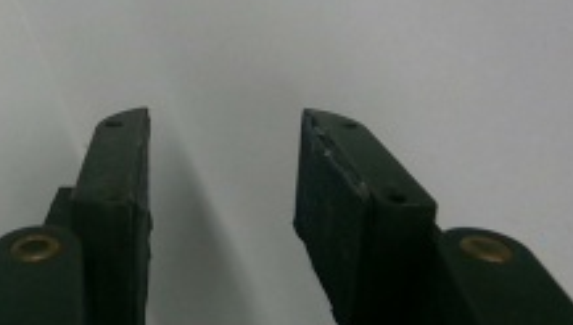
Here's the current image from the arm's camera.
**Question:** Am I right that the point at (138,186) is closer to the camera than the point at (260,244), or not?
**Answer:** yep

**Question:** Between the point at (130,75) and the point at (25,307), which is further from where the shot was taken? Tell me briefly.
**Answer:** the point at (130,75)

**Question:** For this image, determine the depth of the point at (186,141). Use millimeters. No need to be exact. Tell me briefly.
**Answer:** 128 mm, roughly.

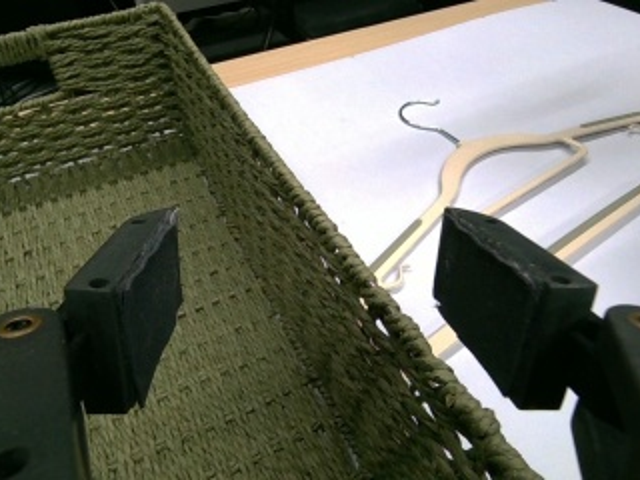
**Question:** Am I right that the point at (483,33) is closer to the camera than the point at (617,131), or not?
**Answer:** nope

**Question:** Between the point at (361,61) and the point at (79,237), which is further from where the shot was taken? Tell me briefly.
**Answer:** the point at (361,61)

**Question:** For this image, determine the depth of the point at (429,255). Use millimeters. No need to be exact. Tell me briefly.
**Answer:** 316 mm, roughly.

